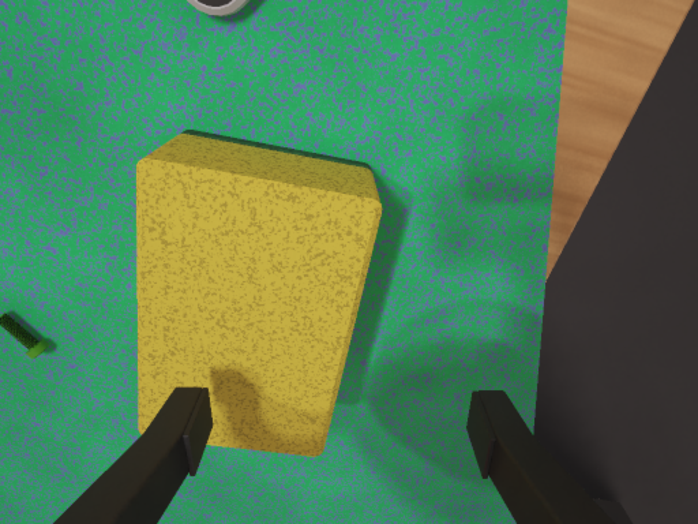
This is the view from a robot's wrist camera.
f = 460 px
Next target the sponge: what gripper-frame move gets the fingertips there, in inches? That's 1.0 inches to the left, 1.2 inches up and 0.6 inches forward.
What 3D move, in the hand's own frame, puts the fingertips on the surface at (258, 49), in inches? It's 1.0 inches to the left, 3.5 inches up and 2.1 inches forward.
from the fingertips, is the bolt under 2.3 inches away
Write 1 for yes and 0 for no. 0
